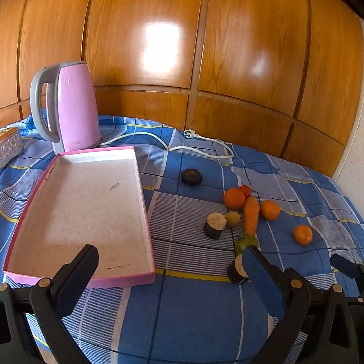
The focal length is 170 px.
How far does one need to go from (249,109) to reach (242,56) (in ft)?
0.621

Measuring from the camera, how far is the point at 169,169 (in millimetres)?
380

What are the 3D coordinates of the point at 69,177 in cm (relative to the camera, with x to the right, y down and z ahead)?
(-23.0, -1.4, 30.0)

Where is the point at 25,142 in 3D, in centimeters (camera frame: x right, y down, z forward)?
(-56.0, -16.3, 42.0)

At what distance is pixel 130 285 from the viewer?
0.506ft

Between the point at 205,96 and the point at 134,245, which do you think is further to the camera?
the point at 205,96

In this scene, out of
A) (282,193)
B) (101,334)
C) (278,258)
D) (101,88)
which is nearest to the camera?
(101,334)

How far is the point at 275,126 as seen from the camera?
0.546 meters

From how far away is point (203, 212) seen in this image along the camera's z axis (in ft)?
0.937

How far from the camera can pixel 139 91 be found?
501 millimetres

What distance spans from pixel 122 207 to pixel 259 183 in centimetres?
32.3

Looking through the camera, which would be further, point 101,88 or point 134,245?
point 101,88

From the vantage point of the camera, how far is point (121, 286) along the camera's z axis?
0.150 meters

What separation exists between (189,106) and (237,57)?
24.2cm

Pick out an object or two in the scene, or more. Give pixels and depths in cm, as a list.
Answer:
- shallow pink rectangular cardboard tray (83, 219): 22.1 cm
- grey handle (38, 103): 23.2 cm

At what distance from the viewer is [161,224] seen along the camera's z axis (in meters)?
0.245

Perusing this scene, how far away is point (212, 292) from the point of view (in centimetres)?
16.7

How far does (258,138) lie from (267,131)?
47mm
